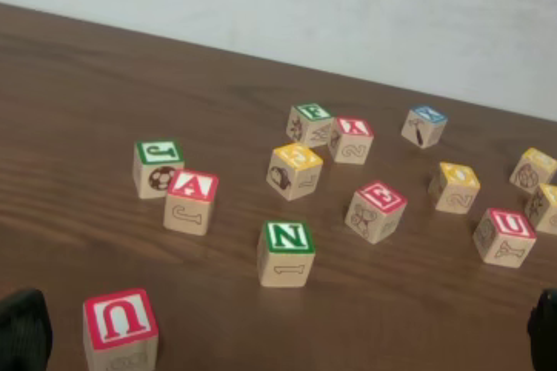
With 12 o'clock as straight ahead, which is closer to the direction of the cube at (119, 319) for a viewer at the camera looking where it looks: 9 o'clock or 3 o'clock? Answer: 9 o'clock.
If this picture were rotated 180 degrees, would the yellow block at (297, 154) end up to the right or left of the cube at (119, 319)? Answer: Left.
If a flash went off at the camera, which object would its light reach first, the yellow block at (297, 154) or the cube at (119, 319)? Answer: The cube.
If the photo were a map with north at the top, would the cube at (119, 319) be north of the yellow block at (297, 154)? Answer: No.
